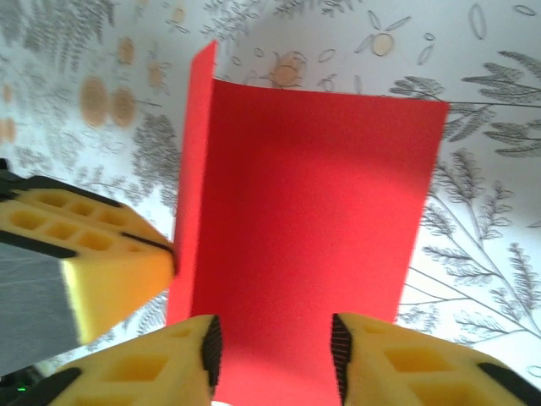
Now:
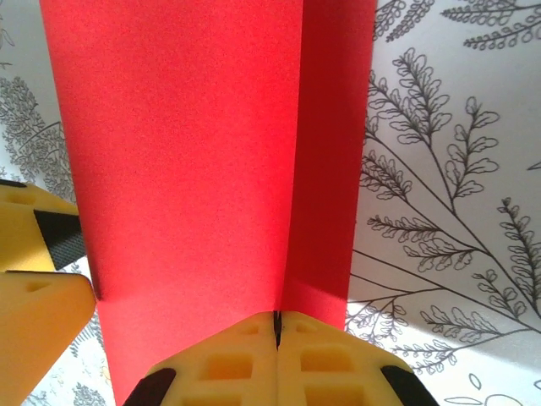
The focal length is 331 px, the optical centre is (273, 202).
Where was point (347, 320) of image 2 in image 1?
[396, 317]
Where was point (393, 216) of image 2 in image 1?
[441, 246]
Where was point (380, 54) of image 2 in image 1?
[443, 148]
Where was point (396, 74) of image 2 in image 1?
[451, 161]
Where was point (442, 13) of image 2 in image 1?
[484, 132]
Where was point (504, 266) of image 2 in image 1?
[511, 286]
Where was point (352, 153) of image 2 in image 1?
[418, 203]
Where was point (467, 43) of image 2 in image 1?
[497, 151]
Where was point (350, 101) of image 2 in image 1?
[421, 171]
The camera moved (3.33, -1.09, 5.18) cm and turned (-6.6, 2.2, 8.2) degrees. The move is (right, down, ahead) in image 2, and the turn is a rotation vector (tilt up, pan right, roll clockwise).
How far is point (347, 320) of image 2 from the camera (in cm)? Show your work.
Same point in image 1: (396, 317)
Lens distortion: small
Corrected for the turn = (396, 317) rotated by (6.6, -2.2, -8.2) degrees = (390, 258)
Shift in y = 258 - 320 = -62 px
Pixels from centre = 258 - 202 = 56 px
Depth = (focal length * move down - pixels from centre * move ahead) / shift = (331 * (-1.09) - 56 * 5.18) / (-62) = (-360.79 - 290.08) / (-62) = -650.87 / (-62) = 10.5 cm
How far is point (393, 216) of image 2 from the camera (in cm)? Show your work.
Same point in image 1: (441, 246)
Lens distortion: small
Corrected for the turn = (441, 246) rotated by (6.6, -2.2, -8.2) degrees = (426, 184)
Shift in x = 426 - 393 = 33 px
Pixels from centre = 426 - 273 = 153 px
Depth = (focal length * move right - pixels from centre * move ahead) / shift = (331 * 3.33 - 153 * 5.18) / 33 = (1102.23 - 792.54) / 33 = 309.69 / 33 = 9.4 cm
